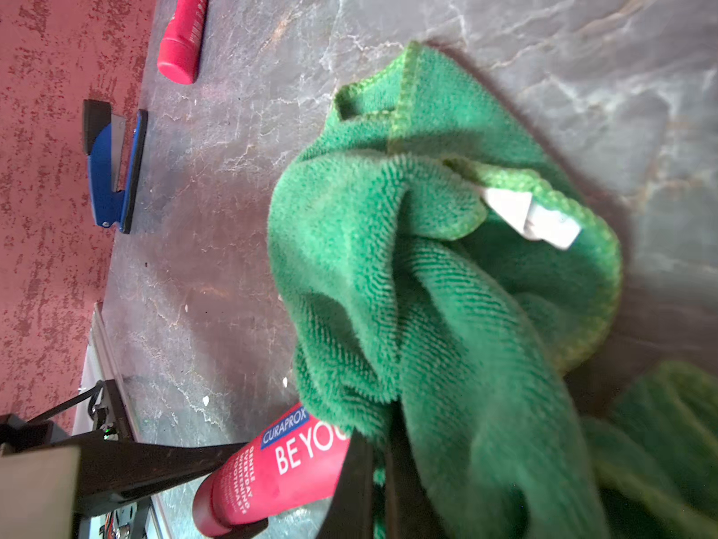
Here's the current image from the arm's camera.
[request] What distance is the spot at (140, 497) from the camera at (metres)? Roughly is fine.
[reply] 0.16 m.
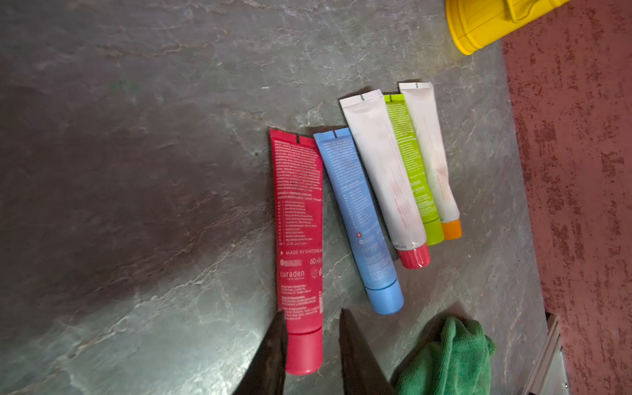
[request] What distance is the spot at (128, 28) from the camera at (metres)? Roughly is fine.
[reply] 0.12 m.
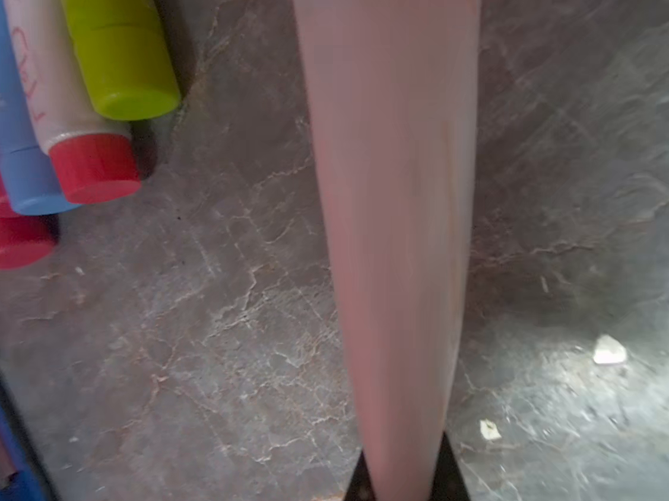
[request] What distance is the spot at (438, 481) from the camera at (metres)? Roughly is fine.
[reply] 0.08 m.
